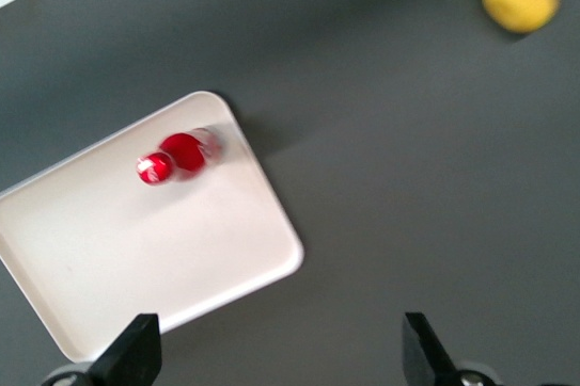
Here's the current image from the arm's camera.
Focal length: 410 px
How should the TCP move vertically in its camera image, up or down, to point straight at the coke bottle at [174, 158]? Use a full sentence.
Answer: Pointing the TCP at the coke bottle at [174, 158] means moving it in the image up.
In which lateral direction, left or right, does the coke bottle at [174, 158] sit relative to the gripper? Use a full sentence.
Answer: With respect to the fingers, the coke bottle at [174, 158] is located on the left.
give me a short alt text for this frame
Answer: A wrist camera view of a gripper above a grey surface, with a small red-capped item on a pale tray and something yellow at the edge.
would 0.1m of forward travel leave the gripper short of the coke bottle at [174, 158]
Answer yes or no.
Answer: yes
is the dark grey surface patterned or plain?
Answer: plain, no pattern
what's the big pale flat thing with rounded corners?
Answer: It's a shallow rectangular tray.
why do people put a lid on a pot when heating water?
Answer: It keeps the heat in so the water boils faster.
